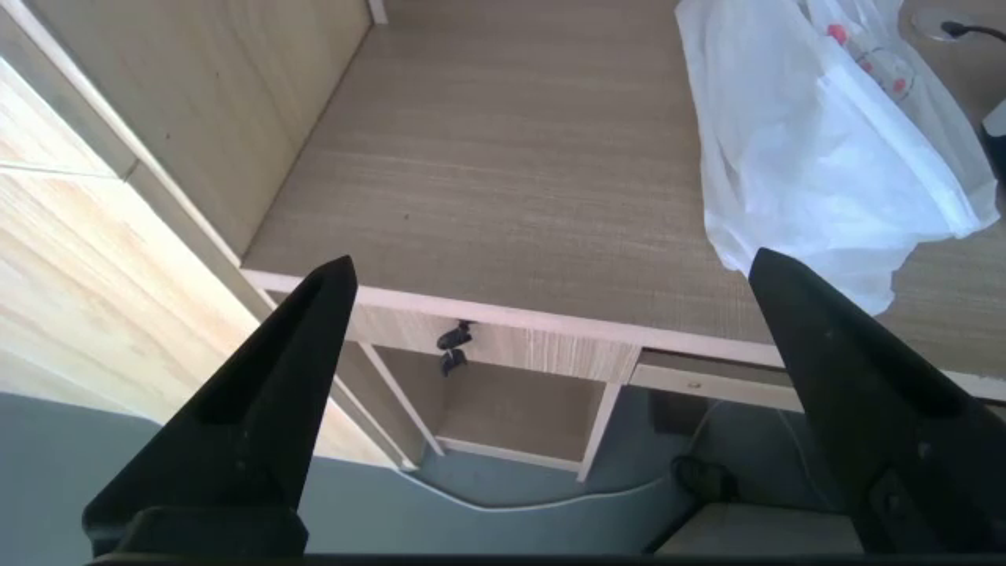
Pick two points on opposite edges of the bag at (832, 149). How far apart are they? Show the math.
Real size ~ 19.3 cm
Endpoints: (701, 168), (973, 129)
Size in pixels = sqrt((973 - 701)**2 + (168 - 129)**2) = 275 px
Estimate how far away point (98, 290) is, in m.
0.44
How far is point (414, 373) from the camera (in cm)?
74.0
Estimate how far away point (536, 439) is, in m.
0.91
